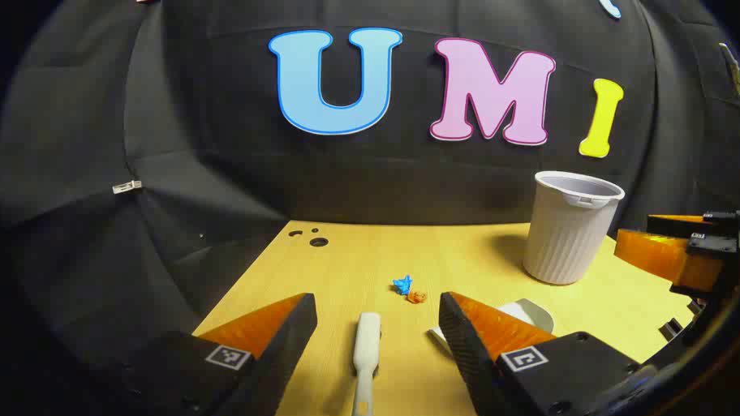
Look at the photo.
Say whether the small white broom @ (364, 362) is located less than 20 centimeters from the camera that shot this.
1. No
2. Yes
1. No
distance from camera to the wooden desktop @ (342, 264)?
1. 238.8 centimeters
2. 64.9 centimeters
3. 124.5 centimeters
2. 64.9 centimeters
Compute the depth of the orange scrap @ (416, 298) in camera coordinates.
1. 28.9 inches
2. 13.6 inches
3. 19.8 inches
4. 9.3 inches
3. 19.8 inches
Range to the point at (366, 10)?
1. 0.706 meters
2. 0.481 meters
2. 0.481 meters
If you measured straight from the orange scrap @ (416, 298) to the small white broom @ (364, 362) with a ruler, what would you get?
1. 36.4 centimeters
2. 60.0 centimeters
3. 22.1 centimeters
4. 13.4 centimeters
3. 22.1 centimeters
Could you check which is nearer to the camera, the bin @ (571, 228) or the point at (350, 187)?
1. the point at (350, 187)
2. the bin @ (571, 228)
2. the bin @ (571, 228)
